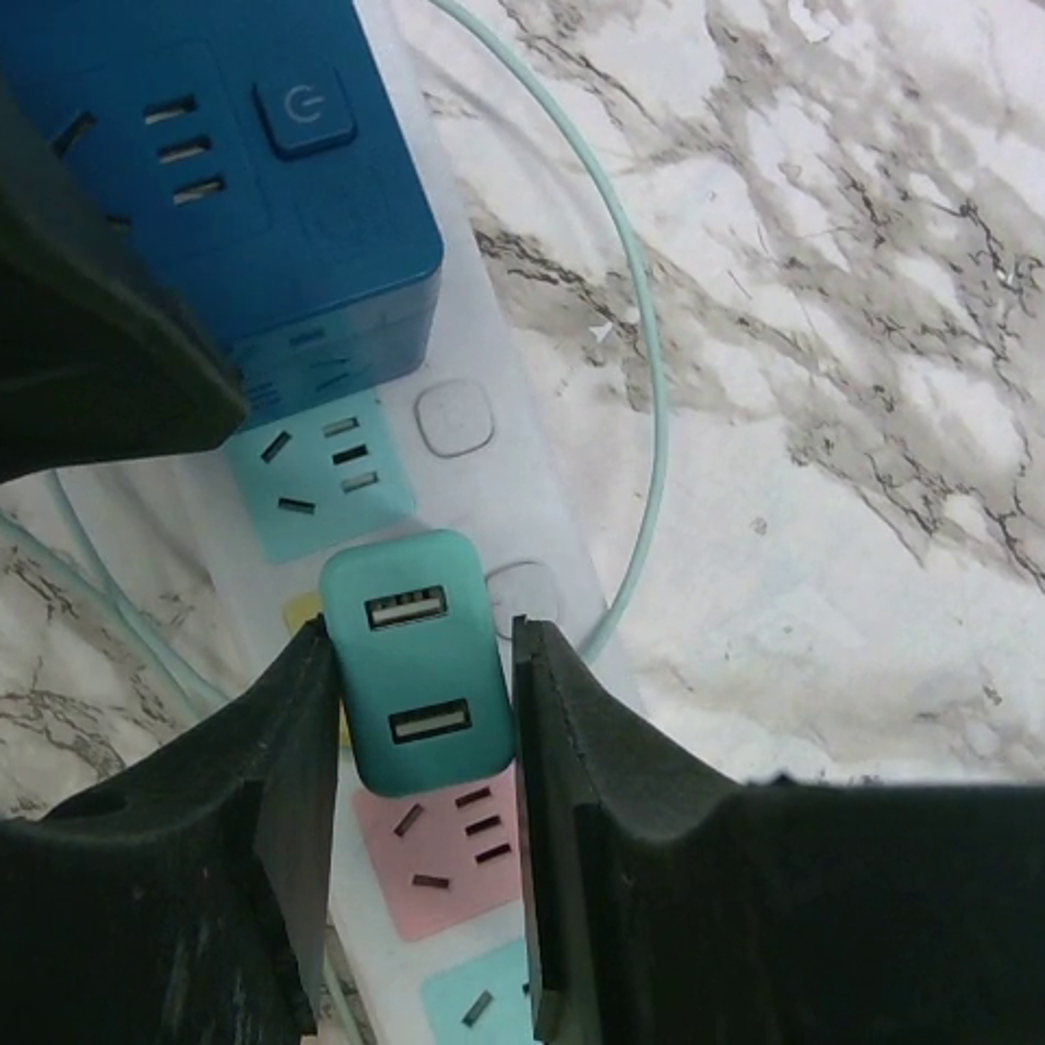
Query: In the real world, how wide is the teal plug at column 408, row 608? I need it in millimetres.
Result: 24 millimetres
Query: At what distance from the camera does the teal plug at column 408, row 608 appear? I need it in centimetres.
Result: 13.3 centimetres
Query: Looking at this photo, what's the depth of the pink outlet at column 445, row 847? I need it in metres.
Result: 0.206 metres
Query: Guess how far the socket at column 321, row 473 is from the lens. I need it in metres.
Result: 0.205 metres
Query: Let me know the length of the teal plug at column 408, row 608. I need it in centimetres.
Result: 3.9 centimetres
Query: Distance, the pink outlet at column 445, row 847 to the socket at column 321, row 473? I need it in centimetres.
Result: 9.5 centimetres
